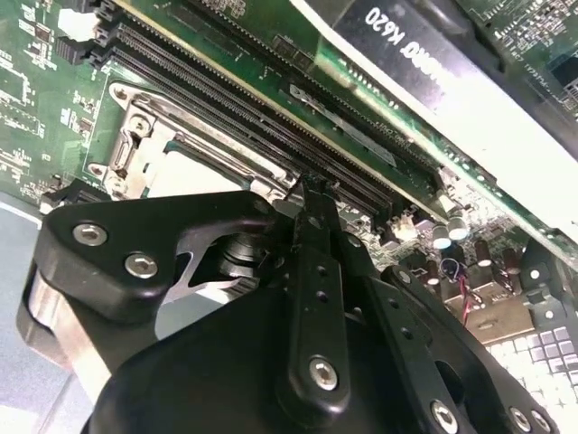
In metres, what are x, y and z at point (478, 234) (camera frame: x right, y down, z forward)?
(0.095, 0.010, 0.178)

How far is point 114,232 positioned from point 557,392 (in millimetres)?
182

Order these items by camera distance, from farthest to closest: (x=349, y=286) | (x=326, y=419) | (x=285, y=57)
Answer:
(x=285, y=57) → (x=349, y=286) → (x=326, y=419)

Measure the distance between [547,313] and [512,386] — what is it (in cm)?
10.7

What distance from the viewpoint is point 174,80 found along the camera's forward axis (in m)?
0.14

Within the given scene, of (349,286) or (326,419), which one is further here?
(349,286)

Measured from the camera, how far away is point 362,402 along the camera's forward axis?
67mm

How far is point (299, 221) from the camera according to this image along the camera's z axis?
12.1 centimetres

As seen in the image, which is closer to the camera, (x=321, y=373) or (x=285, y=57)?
(x=321, y=373)

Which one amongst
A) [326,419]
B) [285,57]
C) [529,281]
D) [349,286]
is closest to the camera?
[326,419]

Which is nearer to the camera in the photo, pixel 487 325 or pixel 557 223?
pixel 557 223

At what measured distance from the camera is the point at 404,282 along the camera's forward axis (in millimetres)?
112

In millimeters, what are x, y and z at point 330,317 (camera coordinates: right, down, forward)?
(9, 22, 76)

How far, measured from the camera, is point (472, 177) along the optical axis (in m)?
0.07

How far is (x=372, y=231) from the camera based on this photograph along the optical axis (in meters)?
0.17

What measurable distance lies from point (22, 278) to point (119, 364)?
18.2 centimetres

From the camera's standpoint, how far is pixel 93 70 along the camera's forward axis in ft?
0.47

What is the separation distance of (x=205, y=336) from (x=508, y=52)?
12.4 cm

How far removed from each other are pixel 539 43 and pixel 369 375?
113 mm

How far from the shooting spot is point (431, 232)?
18.2 centimetres

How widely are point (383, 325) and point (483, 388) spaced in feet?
0.09

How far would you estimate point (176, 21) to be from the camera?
0.317 ft

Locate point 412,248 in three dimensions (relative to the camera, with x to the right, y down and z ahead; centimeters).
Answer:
(6.7, 1.8, 19.2)
